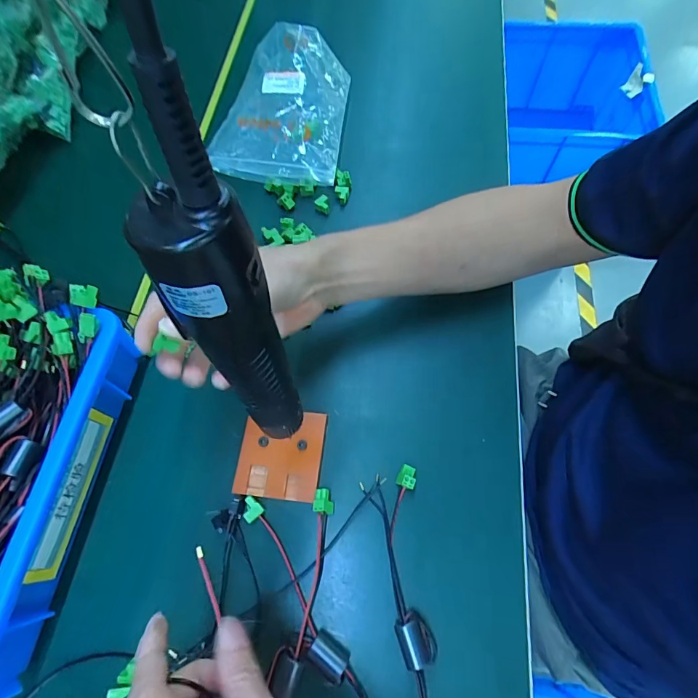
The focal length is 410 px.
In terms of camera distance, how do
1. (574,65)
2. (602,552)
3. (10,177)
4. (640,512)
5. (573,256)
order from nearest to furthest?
(640,512) → (602,552) → (573,256) → (10,177) → (574,65)

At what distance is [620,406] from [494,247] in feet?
0.556

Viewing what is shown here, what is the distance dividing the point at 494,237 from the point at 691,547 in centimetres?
25.1

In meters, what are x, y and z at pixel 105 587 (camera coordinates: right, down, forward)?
(-0.199, 0.195, 0.335)

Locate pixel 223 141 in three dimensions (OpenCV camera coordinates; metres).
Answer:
(-0.150, -0.249, 0.491)

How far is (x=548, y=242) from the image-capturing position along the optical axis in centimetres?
35.4

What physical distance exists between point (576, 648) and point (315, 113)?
24.93 inches

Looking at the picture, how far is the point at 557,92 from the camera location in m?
1.163

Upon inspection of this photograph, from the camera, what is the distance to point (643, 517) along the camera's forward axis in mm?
285

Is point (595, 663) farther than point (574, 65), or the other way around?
point (574, 65)

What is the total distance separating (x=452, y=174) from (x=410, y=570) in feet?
4.654

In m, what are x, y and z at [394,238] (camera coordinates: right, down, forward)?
(0.038, -0.092, 0.344)

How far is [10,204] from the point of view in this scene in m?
0.559

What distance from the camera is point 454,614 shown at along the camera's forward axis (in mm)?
348

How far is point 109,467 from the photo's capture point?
1.220 ft

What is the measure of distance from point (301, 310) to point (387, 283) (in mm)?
82

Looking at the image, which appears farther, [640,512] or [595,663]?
[595,663]

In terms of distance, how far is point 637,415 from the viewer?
0.308 meters

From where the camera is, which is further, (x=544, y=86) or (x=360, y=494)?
(x=544, y=86)

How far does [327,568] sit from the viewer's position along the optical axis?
32.9cm

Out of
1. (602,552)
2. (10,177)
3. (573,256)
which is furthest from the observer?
(10,177)

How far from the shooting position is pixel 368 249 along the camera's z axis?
0.341 meters

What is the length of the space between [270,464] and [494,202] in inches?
11.84
